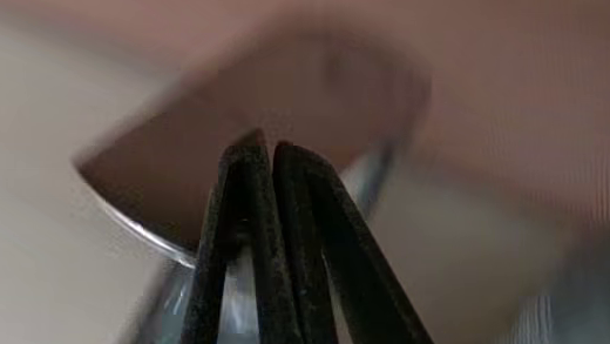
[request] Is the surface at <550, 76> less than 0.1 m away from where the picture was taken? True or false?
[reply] False.
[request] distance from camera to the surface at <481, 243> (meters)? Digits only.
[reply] 0.27
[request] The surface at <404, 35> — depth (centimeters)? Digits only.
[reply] 24
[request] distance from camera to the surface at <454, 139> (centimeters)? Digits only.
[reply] 26
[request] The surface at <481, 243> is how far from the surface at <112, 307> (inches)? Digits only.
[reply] 6
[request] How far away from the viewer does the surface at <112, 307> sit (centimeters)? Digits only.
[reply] 30
